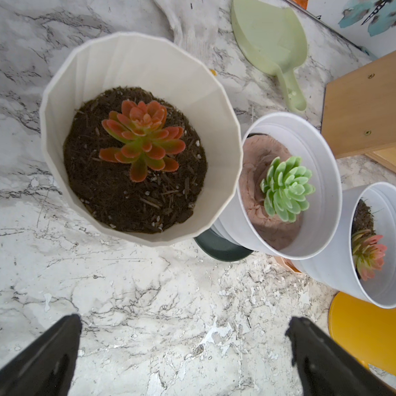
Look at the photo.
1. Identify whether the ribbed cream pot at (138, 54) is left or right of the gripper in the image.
left
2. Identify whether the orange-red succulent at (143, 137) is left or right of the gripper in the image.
left
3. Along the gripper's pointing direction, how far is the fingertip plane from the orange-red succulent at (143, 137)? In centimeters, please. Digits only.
11.1
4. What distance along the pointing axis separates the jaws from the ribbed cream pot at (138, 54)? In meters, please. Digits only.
0.136
